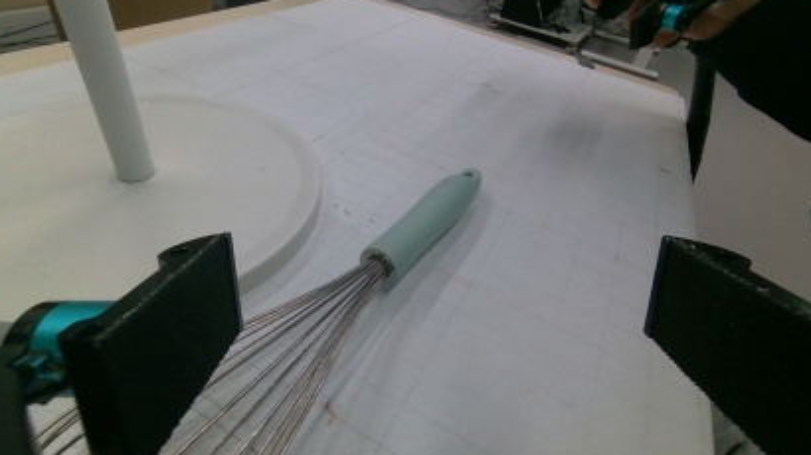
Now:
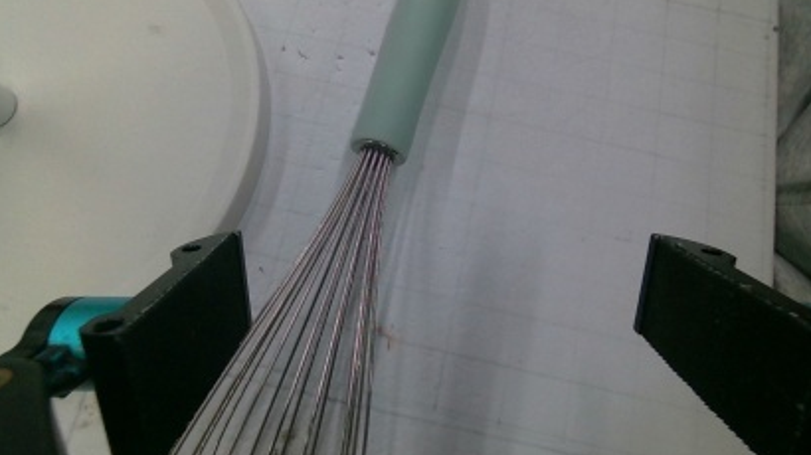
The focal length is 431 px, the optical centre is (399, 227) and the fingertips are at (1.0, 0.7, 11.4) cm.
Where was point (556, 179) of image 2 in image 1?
[514, 340]
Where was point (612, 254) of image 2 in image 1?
[554, 413]
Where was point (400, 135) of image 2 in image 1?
[400, 259]
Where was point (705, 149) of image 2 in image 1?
[644, 358]
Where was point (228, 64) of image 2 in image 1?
[296, 197]
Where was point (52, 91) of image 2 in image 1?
[178, 175]
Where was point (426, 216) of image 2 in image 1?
[399, 333]
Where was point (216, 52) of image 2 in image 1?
[292, 190]
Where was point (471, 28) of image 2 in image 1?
[470, 233]
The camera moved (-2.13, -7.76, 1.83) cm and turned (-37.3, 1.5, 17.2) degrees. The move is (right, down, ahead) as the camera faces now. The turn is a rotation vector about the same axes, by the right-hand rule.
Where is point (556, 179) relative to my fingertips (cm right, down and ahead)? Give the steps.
In image 1: (514, 340)
Lens distortion: small
Corrected for the turn = (514, 340) rotated by (37.3, -1.5, -17.2) degrees = (495, 10)
Shift in y = 10 - 179 = -169 px
Pixels from centre = 10 - 227 = -217 px
Depth = (focal length × move down - pixels from centre × move ahead) / shift = (431 × (-7.76) - (-217) × 1.83) / (-169) = (-3344.56 - (-397.11)) / (-169) = -2947.45 / (-169) = 17.4 cm
Right of the camera = (x - centre x) × depth / focal length = (556 - 399) × 17.4 / 431 = 6.3 cm
Down from the camera = (y - centre y) × depth / focal length = (179 - 227) × 17.4 / 431 = -1.9 cm
From the fingertips = (right, down, depth) - fingertips = (6.3, -1.9, 17.4) - (1.0, 0.7, 11.4) = (5.3, -2.6, 6.0) cm
Between the fingers? no
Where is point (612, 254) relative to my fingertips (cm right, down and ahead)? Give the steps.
In image 1: (554, 413)
Lens distortion: small
Corrected for the turn = (554, 413) rotated by (37.3, -1.5, -17.2) degrees = (542, 73)
Shift in y = 73 - 254 = -181 px
Pixels from centre = 73 - 227 = -154 px
Depth = (focal length × move down - pixels from centre × move ahead) / shift = (431 × (-7.76) - (-154) × 1.83) / (-181) = (-3344.56 - (-281.82)) / (-181) = -3062.74 / (-181) = 16.9 cm
Right of the camera = (x - centre x) × depth / focal length = (612 - 399) × 16.9 / 431 = 8.4 cm
Down from the camera = (y - centre y) × depth / focal length = (254 - 227) × 16.9 / 431 = 1.1 cm
From the fingertips = (right, down, depth) - fingertips = (8.4, 1.1, 16.9) - (1.0, 0.7, 11.4) = (7.4, 0.4, 5.5) cm
Between the fingers? no
